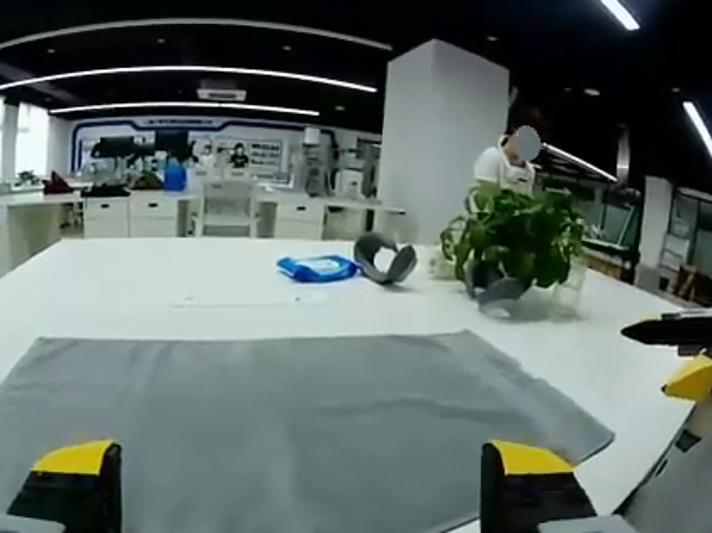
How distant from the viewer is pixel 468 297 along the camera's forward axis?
2.738 feet

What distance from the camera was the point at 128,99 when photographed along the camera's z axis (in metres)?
4.92

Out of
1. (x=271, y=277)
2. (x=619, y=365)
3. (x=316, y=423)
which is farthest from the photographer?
(x=271, y=277)

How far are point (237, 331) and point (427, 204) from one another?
3.19 meters

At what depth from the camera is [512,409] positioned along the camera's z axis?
39.2 centimetres

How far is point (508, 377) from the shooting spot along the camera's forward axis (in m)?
0.47

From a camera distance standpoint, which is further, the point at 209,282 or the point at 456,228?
the point at 456,228

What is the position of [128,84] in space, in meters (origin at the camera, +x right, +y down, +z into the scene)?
(-3.868, -3.302, 4.789)

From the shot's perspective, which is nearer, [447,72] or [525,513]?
[525,513]

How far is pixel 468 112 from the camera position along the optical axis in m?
3.48

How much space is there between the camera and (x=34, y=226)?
94.10 inches

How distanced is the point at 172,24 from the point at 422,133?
320.1cm

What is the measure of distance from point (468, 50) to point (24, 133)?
22.379 feet

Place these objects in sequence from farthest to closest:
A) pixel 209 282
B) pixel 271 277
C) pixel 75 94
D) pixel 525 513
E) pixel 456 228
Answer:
pixel 75 94 > pixel 456 228 > pixel 271 277 > pixel 209 282 > pixel 525 513

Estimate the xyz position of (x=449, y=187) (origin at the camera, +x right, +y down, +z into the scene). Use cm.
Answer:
(96.1, -80.5, 353.6)

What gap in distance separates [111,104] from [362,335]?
6760 mm

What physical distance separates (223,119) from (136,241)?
17.413ft

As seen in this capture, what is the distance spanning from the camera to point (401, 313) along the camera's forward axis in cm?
68.0

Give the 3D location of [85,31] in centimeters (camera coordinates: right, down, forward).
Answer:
(-313.8, -296.4, 271.4)

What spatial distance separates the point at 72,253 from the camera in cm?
77.2

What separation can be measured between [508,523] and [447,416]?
33.0 cm

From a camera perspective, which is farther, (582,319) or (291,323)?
(582,319)

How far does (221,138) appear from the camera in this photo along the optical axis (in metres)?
5.49
